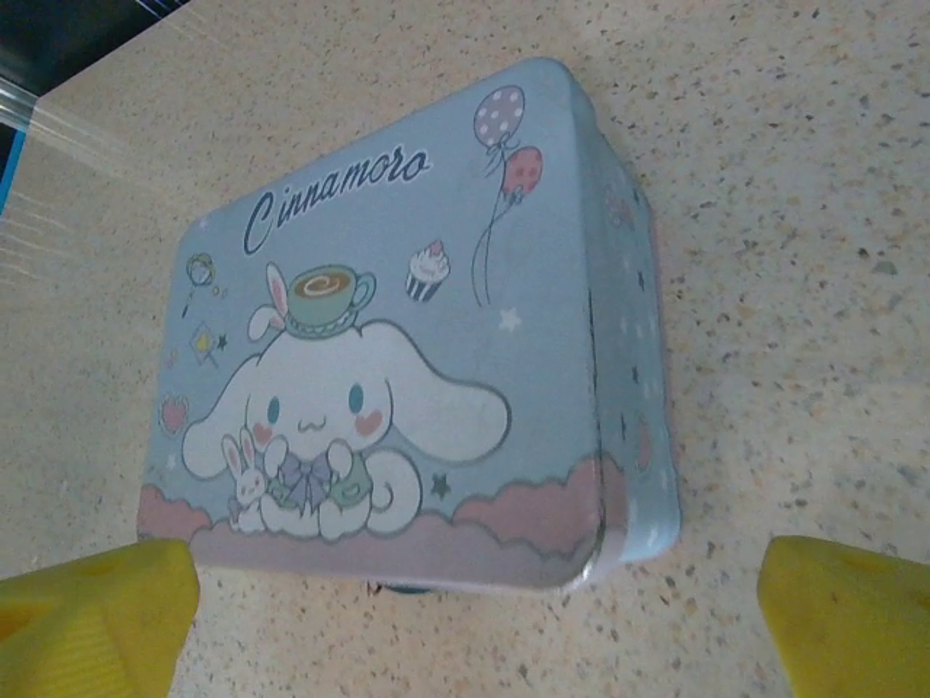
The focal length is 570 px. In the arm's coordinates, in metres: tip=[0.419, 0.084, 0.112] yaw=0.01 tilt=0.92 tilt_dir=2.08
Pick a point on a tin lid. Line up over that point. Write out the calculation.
Tin lid: pixel (407, 336)
Going straight down, the gripper lands at: (546, 560)
Error right in the image ≈ -0.035 m
Error up in the image ≈ 0.054 m
Image right, in the arm's axes = (cos(yaw), sin(yaw)) = (cos(0.01), sin(0.01)) = (1.000, 0.010)
Image up, in the arm's axes = (-sin(yaw), cos(yaw)) = (-0.010, 1.000)
Move = error right × image right + error up × image up = -0.035 × (1.000, 0.010) + 0.054 × (-0.010, 1.000) = (-0.036, 0.054) m
Goal = tip + move = (0.419, 0.084) + (-0.036, 0.054) = (0.383, 0.138) m
Distance to move = √((-0.036)² + 0.054²) = 0.065 m
Lined up already (within 0.02 m)? 0.065 ≥ 0.02, so no
